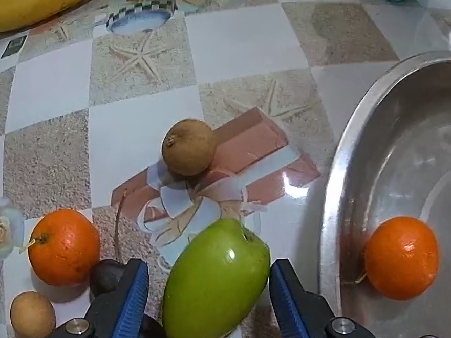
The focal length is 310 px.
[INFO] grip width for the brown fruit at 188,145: 2.4 cm
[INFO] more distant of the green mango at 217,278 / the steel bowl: The steel bowl
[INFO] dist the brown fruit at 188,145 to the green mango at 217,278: 6.1 cm
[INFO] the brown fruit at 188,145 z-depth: 14.0 cm
